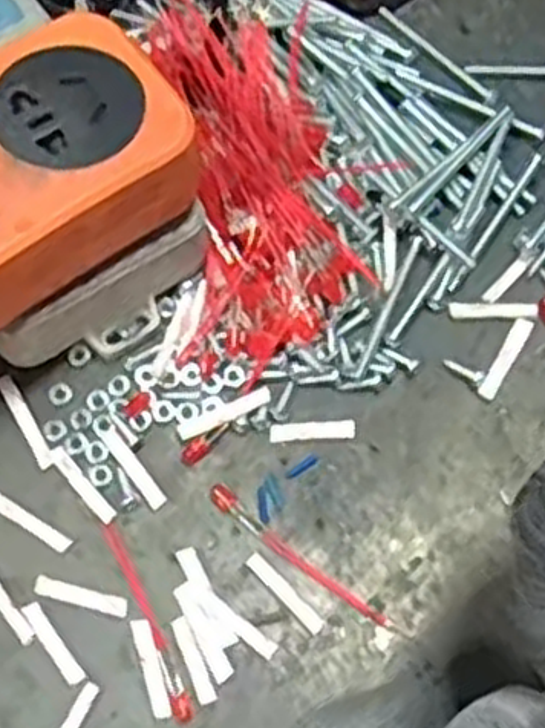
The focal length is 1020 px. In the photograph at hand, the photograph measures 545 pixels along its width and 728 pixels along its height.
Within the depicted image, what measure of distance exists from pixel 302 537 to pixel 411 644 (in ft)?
0.147

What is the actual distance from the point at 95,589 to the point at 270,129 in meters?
0.158

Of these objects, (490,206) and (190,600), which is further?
(490,206)

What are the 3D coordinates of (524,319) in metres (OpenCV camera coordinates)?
(0.083, -0.014, 0.336)

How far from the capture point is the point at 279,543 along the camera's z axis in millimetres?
308

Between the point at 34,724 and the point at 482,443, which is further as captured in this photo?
the point at 482,443

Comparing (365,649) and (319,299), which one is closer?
(365,649)

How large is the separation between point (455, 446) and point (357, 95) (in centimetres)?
12.9

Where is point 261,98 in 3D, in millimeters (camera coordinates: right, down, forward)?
(-4, -89, 345)

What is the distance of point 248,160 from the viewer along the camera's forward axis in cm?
33.5

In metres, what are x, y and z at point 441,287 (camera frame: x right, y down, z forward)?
(0.056, -0.025, 0.340)

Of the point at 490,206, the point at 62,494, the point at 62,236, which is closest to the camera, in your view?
the point at 62,236

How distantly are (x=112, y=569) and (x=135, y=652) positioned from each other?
26 mm

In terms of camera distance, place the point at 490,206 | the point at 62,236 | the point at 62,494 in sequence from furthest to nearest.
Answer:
1. the point at 490,206
2. the point at 62,494
3. the point at 62,236

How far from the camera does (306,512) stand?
31.1cm

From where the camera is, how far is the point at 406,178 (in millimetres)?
351

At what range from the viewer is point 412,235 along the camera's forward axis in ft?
1.137

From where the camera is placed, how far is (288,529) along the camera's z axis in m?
0.309

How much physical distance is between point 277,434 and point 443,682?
8.9 cm

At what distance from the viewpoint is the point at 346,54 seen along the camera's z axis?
0.367 meters

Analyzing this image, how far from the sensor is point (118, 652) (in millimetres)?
296

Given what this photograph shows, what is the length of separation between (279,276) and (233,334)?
24 millimetres

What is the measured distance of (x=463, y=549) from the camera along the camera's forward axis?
0.308 m
